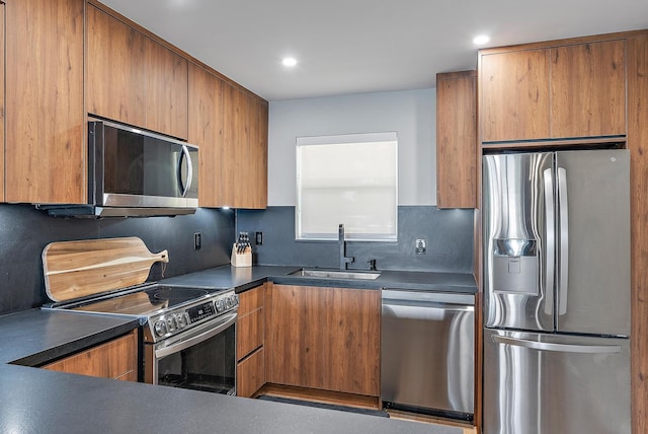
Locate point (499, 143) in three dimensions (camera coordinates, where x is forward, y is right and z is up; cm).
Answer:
(269, 109, 46)

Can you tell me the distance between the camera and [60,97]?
1882 mm

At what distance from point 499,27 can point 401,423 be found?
221 cm

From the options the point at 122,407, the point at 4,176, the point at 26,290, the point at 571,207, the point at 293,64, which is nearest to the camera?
the point at 122,407

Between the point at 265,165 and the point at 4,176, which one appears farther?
the point at 265,165

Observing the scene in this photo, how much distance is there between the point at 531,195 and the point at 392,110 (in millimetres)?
1460

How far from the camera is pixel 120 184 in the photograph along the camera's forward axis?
2.11m

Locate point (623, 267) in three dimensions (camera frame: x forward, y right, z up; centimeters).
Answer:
(240, 167, -28)

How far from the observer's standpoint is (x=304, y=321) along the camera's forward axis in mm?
3180

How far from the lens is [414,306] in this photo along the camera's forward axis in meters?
2.89

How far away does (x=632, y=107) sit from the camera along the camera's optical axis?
8.09 ft

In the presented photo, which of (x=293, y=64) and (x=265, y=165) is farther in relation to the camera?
(x=265, y=165)

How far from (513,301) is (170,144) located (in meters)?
2.21

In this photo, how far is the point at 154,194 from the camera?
2359 millimetres

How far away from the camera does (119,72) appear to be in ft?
7.27

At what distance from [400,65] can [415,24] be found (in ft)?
2.05

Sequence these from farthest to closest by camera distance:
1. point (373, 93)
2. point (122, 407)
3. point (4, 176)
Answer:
point (373, 93)
point (4, 176)
point (122, 407)

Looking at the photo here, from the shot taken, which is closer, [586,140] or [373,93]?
[586,140]

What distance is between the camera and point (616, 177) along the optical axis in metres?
2.42

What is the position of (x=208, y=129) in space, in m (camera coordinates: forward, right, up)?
(3.01, -0.81, 0.61)

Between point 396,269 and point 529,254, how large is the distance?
1.24 meters

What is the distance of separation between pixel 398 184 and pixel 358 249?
0.65m

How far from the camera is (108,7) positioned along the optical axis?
213 centimetres
